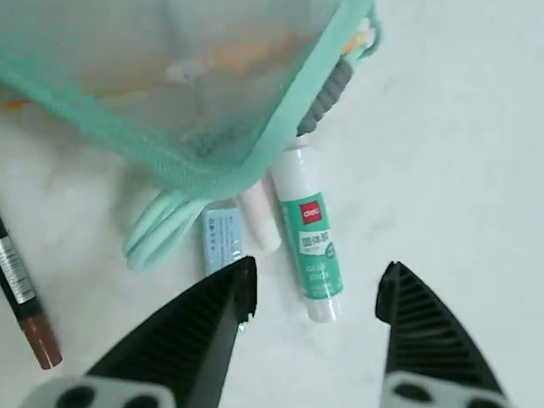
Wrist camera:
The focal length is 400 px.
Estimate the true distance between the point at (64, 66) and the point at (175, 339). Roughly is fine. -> 0.13 m
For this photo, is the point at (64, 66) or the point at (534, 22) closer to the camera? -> the point at (64, 66)
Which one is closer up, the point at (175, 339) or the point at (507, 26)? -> the point at (175, 339)
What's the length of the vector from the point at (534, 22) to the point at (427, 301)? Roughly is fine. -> 0.19 m
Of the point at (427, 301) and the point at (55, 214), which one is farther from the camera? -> the point at (55, 214)
